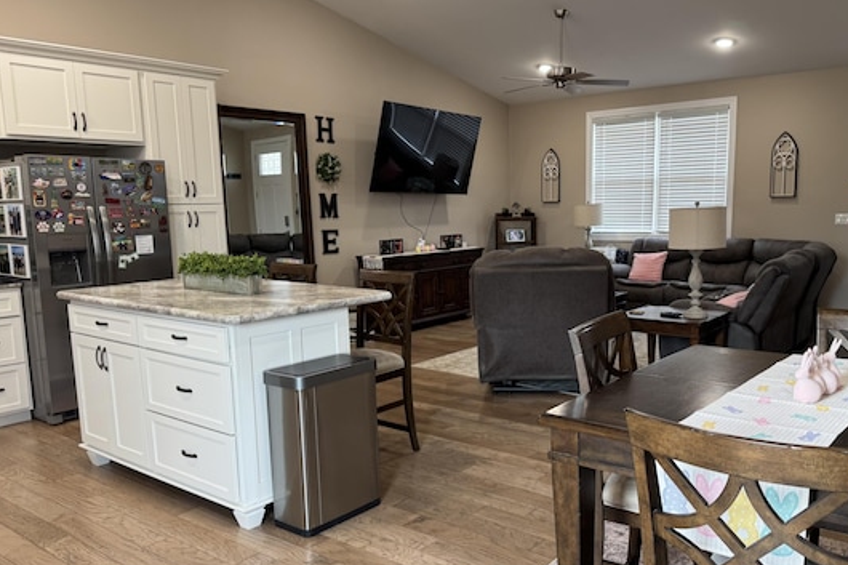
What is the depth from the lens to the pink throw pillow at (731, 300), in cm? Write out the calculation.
Opposite edges: (717, 303), (748, 290)
Real size across the line of sight: about 28.0 cm
Size in pixels = sqrt((748 - 717)^2 + (303 - 290)^2) = 34 px
Focal length: about 690 px
Distance from the camera = focal length * real size / size in pixels = 690 * 28.0 / 34 = 568.2 cm
